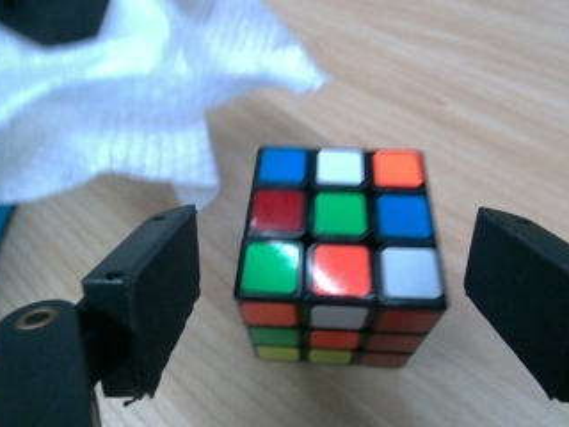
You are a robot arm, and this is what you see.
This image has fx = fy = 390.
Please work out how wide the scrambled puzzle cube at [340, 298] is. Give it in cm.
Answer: The scrambled puzzle cube at [340, 298]: about 5.4 cm.
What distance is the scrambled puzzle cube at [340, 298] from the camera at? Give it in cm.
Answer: Somewhere near 9.9 cm.
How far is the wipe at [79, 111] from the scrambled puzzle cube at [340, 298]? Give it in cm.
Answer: Somewhere around 7.9 cm.
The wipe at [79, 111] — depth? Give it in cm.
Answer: I'd say 9.2 cm.
